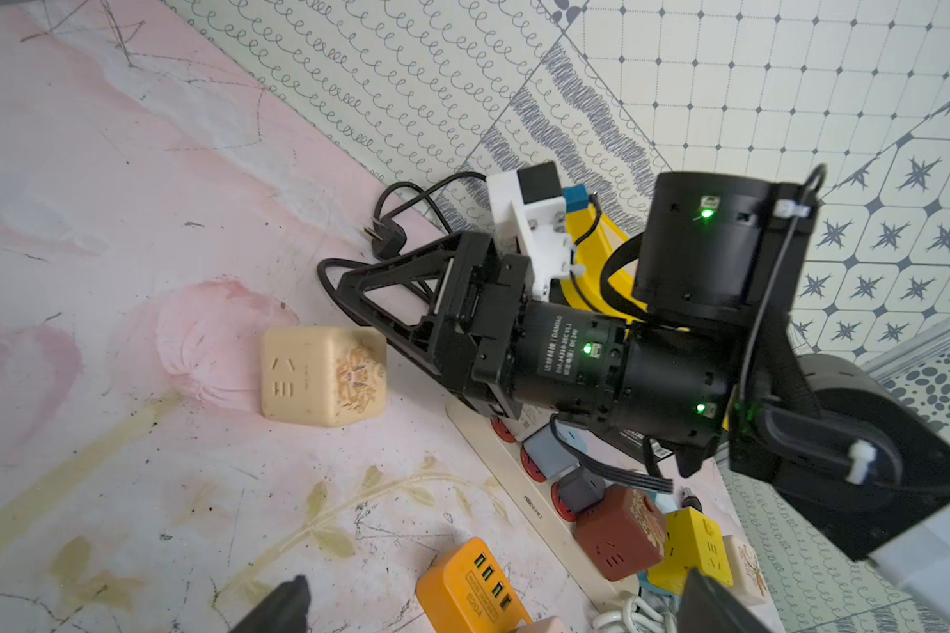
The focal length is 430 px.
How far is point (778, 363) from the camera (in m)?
0.18
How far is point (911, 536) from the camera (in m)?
0.16
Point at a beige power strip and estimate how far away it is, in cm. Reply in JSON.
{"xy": [533, 495], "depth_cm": 39.9}
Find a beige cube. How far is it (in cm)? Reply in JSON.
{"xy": [324, 364], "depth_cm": 25.3}
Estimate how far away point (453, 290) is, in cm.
20.2
